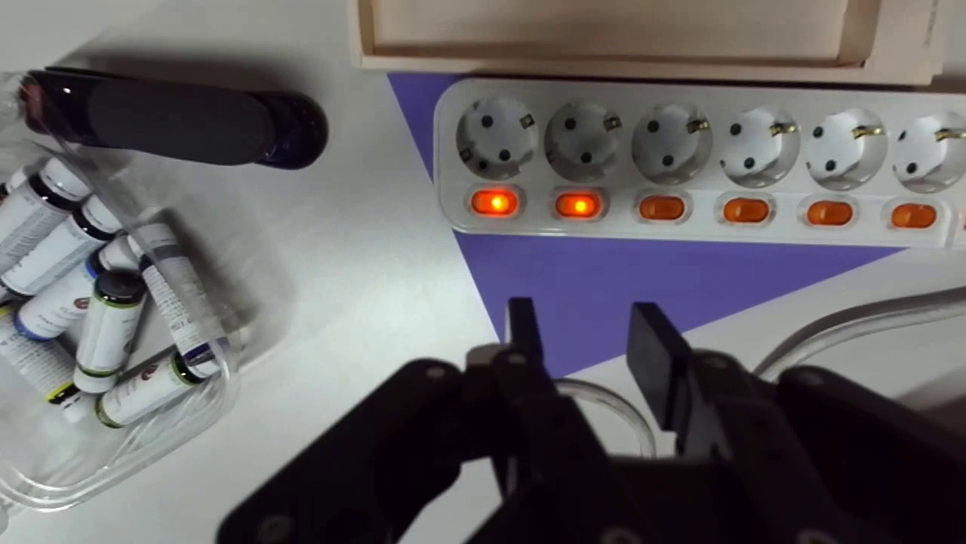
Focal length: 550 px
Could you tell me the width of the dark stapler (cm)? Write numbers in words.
three centimetres
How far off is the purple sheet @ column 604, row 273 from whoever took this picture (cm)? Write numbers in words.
thirty-two centimetres
